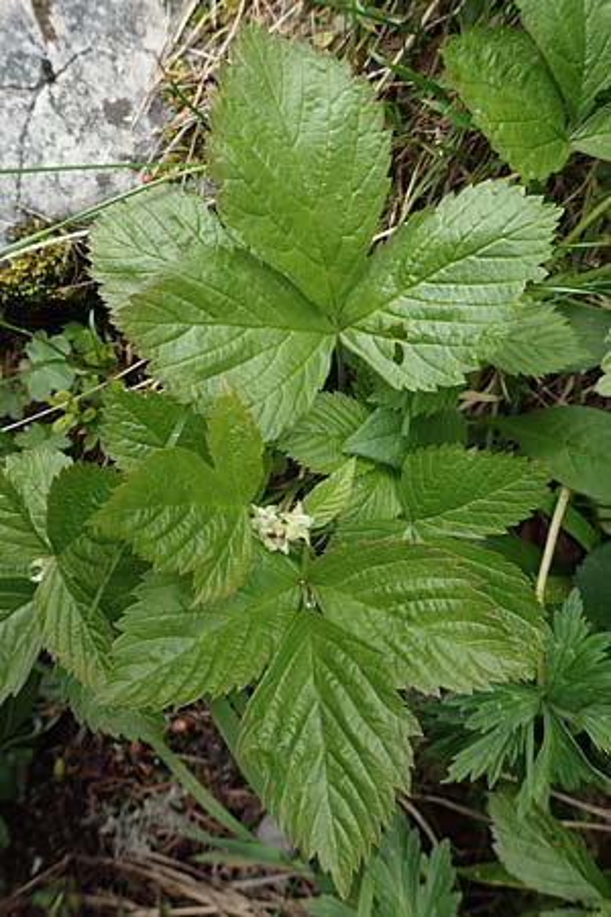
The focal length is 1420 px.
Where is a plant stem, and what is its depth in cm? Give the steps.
Location: (552, 543)
Edges: (538, 600), (565, 488)
Apparent size = sqrt((565 - 538)^2 + (600 - 488)^2) = 115 px
Actual size: about 3.3 cm
Depth = focal length * actual size / apparent size = 1420 * 3.3 / 115 = 40.7 cm
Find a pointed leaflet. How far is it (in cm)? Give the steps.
Location: (300, 162)
Edges: (261, 31), (335, 312)
Apparent size = sqrt((335 - 261)^2 + (312 - 31)^2) = 291 px
Actual size: about 7.2 cm
Depth = focal length * actual size / apparent size = 1420 * 7.2 / 291 = 35.1 cm
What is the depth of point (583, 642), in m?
0.39
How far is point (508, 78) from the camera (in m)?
0.38
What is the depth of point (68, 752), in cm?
52.9
